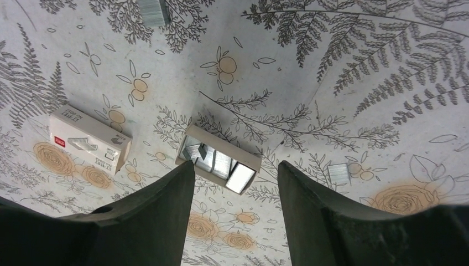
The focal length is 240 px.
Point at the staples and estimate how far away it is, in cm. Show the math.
Location: (339, 173)
Edge pixels: (329, 176), (349, 173)
Size in the image = √((349 - 329)² + (176 - 173)²) = 20 px
Physical size ≈ 1.3 cm
Depth = focal length × physical size / size in the image = 240 × 1.3 / 20 = 15.6 cm
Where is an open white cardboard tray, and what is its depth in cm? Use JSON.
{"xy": [218, 159], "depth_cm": 16.5}
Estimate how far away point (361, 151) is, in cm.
14.9
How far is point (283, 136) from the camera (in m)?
0.155
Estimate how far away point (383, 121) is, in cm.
13.6
